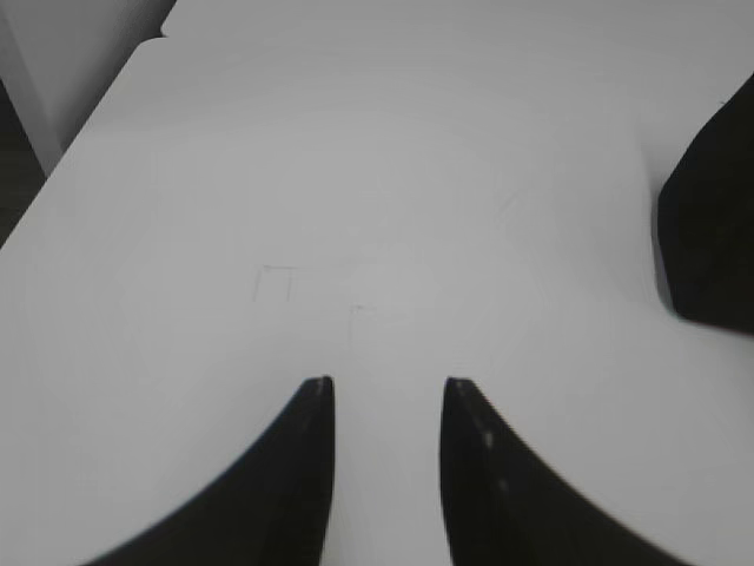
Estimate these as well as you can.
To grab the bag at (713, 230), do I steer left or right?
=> Confirmed: right.
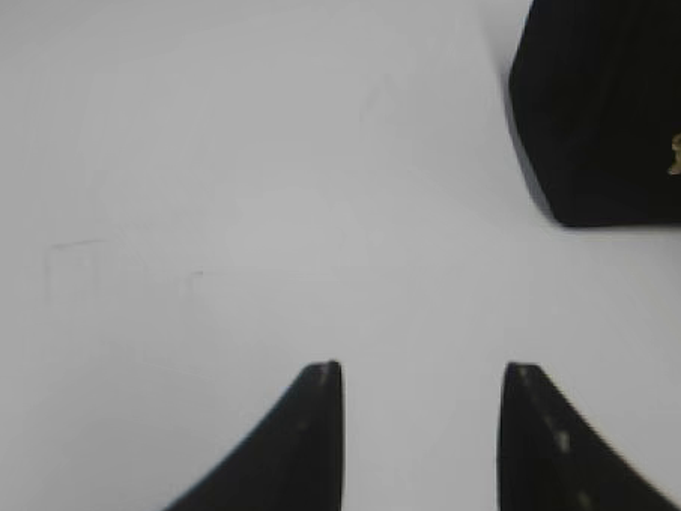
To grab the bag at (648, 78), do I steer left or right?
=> Confirmed: right.
